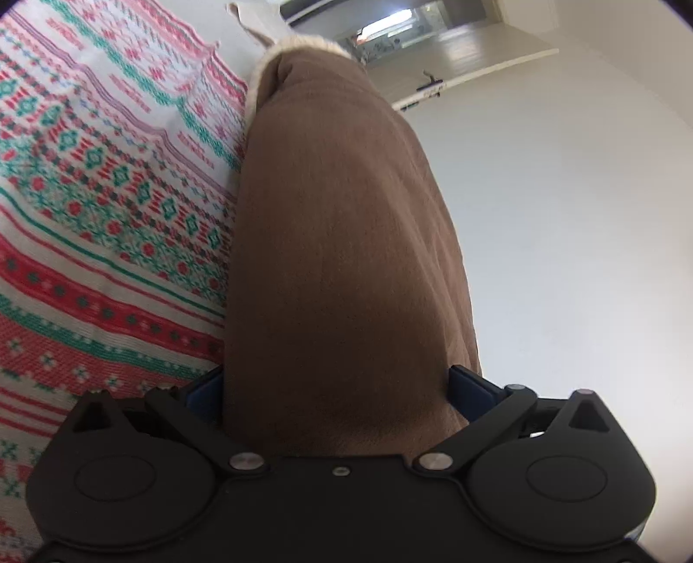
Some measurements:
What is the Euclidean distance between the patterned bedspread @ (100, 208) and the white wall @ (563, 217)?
1517 millimetres
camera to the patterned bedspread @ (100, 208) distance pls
94 millimetres
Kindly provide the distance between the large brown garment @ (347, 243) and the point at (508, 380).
1215 millimetres
